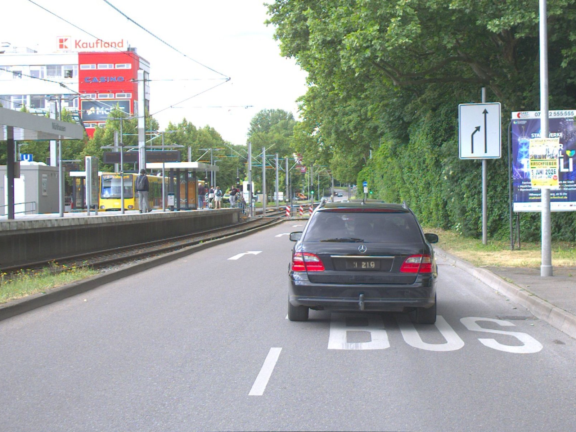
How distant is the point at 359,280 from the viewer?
44.0 ft

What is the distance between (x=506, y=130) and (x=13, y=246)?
14450 mm

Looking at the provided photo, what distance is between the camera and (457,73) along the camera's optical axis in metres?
43.9

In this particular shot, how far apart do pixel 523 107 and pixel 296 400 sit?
29.3 meters

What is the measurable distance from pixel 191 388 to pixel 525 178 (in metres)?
24.0

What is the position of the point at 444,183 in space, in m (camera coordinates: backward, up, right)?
(-48.60, 1.26, 6.16)

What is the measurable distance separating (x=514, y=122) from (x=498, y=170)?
1.58m

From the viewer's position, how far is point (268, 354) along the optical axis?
1214cm

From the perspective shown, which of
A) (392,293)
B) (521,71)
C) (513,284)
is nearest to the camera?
(392,293)

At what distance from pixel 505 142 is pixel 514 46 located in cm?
288

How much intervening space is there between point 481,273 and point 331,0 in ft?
47.2

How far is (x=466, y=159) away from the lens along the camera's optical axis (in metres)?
38.9

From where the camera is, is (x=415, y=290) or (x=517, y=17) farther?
(x=517, y=17)

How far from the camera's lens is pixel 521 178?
107ft

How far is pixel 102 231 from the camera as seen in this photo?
132 feet

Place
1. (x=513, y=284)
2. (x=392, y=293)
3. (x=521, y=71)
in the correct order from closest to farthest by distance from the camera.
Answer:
(x=392, y=293), (x=513, y=284), (x=521, y=71)

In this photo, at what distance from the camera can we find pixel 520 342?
13.4 meters

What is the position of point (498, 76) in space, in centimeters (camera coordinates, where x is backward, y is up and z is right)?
(-3921, 443, 671)

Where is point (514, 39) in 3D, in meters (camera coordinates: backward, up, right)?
(-38.03, 5.41, 7.02)

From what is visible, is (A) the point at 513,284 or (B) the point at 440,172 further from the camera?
(B) the point at 440,172

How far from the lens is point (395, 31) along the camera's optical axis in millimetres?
33340

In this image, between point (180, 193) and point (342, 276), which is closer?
point (342, 276)

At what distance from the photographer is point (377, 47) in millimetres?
33717
